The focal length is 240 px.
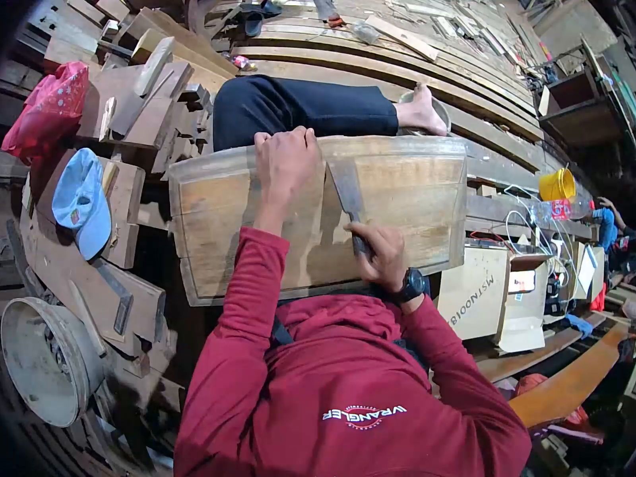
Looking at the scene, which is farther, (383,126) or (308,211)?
(383,126)

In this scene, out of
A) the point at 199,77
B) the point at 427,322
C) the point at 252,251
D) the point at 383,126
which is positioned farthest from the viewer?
the point at 199,77

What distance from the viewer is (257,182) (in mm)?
377

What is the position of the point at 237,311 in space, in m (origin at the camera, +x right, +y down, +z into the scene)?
(-0.121, 0.109, 0.341)

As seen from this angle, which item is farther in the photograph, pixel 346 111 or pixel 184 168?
pixel 346 111

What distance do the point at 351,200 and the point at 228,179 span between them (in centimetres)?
19.9

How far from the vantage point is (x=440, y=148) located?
41.9 cm

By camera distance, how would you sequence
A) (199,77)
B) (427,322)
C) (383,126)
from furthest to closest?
1. (199,77)
2. (383,126)
3. (427,322)

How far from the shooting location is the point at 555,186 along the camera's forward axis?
3.841 feet

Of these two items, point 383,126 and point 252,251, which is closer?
point 252,251

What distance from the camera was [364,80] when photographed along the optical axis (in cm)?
102.1

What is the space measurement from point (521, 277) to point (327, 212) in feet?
2.612

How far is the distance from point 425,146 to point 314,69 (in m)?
0.933

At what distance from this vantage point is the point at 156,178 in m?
0.520

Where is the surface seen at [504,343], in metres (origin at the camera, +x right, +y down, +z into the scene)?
(0.605, 0.352, 0.568)

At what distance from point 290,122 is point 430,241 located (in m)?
0.351

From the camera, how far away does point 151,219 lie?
61.6cm

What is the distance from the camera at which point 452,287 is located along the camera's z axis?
55.0 cm

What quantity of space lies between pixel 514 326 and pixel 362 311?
0.645 meters

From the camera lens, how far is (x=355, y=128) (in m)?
0.445

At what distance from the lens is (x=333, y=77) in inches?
38.94

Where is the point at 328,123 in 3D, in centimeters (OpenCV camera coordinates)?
(1.7, -21.7, 42.2)

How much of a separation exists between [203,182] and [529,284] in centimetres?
103.3
